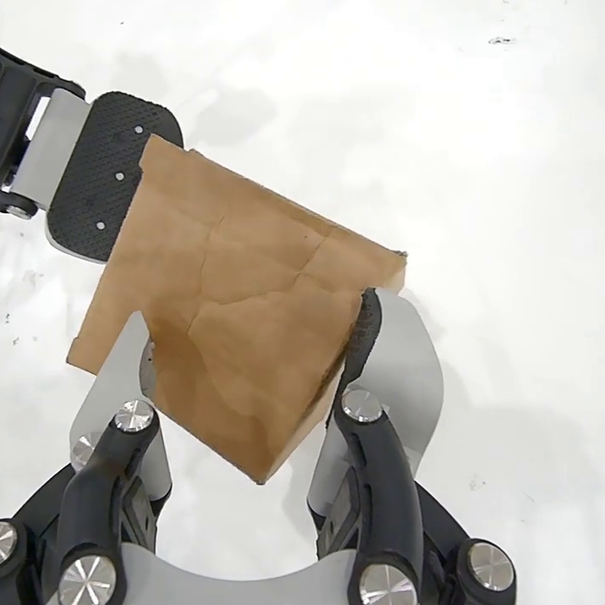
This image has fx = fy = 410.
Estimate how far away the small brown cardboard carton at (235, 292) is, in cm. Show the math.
Physical span ≈ 7.4 cm
Opposite edges: (174, 421), (282, 197)
Apparent span = sqrt((282 - 174)^2 + (421 - 197)^2) = 249 px
Distance from the camera = focal length * physical span / apparent span = 410 * 7.4 / 249 = 12.2 cm
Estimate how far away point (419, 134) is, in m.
0.210
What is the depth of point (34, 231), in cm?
30.2
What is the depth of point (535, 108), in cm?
19.1
